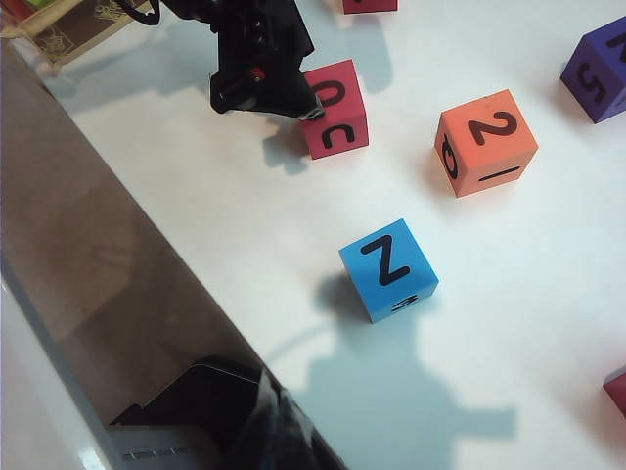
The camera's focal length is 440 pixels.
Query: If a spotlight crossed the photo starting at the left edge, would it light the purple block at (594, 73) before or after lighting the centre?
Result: after
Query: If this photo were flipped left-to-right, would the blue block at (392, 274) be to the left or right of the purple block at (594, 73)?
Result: right
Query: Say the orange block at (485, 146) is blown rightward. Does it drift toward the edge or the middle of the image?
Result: the edge
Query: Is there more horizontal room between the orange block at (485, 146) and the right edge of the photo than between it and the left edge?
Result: no
